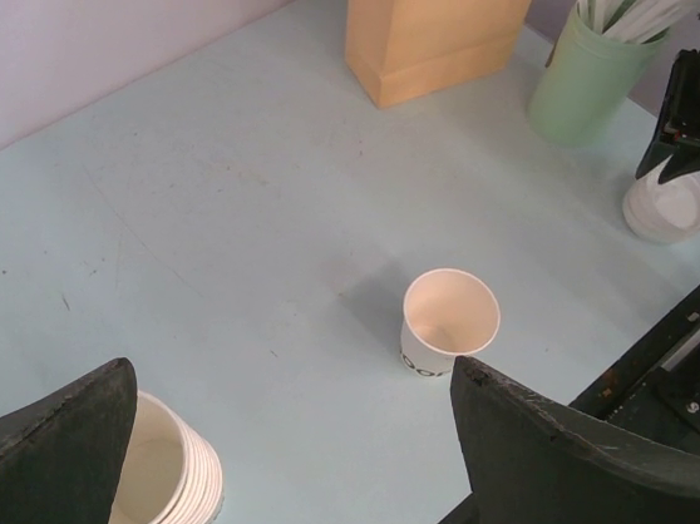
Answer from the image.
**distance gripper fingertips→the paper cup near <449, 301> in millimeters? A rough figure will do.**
427

